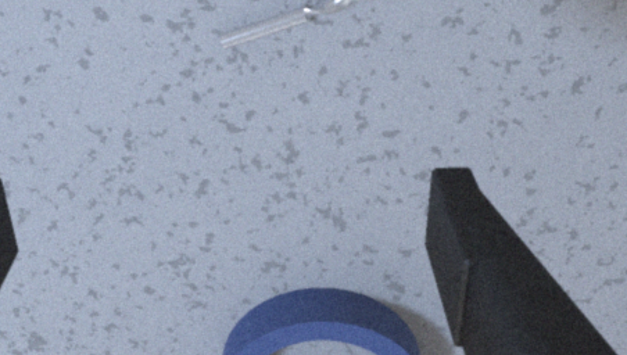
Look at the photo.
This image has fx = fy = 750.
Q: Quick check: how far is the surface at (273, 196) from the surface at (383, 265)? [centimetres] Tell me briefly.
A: About 6.1 cm apart.
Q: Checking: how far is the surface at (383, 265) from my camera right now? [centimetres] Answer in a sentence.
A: The camera is 34.3 cm from the surface at (383, 265).
